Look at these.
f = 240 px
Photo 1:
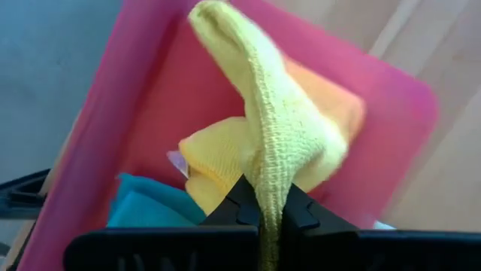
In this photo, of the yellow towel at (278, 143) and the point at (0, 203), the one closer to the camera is the yellow towel at (278, 143).
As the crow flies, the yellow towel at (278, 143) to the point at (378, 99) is 16 cm.
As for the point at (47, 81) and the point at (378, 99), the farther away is the point at (47, 81).
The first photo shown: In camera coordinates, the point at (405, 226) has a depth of 21 cm.
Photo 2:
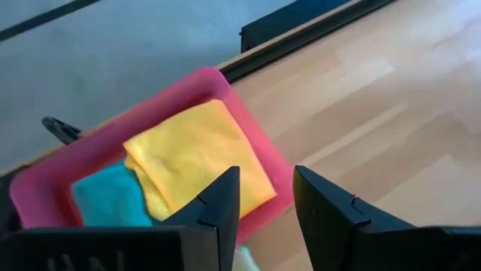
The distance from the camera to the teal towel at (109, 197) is 28 cm.
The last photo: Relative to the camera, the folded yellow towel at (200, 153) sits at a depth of 30 cm.
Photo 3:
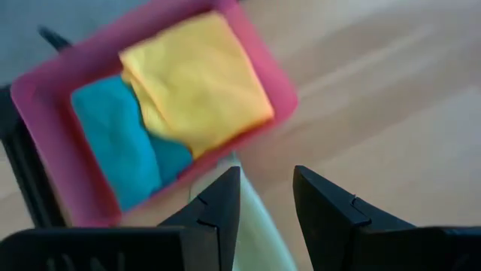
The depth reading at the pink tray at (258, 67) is 30 cm.
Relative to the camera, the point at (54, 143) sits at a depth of 28 cm.
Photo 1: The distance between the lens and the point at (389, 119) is 20 cm.
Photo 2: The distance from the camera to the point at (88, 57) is 129 cm.
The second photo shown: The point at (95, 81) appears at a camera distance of 126 cm.
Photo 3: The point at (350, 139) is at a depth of 30 cm.
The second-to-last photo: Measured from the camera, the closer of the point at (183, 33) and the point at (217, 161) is the point at (217, 161).
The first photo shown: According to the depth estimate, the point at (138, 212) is 19 cm from the camera.
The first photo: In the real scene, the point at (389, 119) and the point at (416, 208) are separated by 8 cm, point to point.
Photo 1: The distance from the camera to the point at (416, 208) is 21 cm.
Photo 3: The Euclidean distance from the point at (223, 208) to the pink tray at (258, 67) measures 25 cm.
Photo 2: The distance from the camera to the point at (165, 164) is 30 cm.
